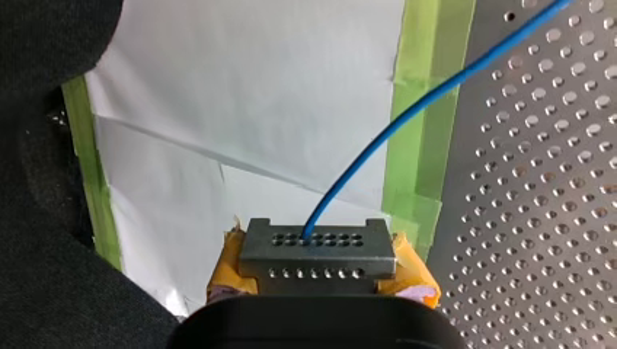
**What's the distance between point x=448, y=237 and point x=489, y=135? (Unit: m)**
~0.097 metres

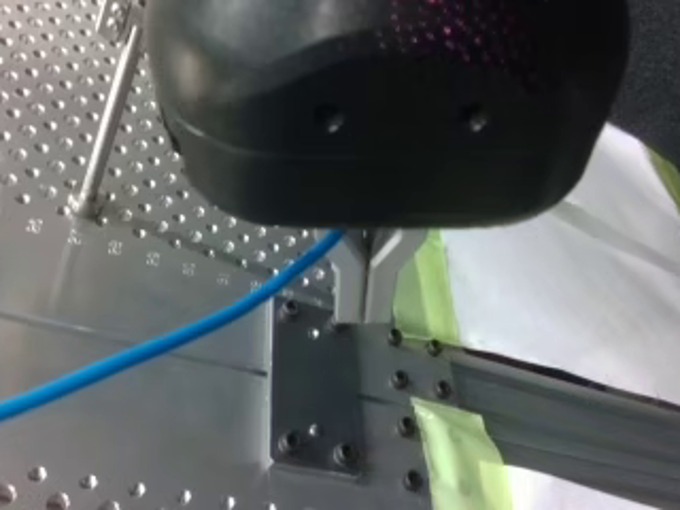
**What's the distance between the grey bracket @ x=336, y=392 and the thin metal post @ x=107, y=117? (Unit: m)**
~0.180 metres

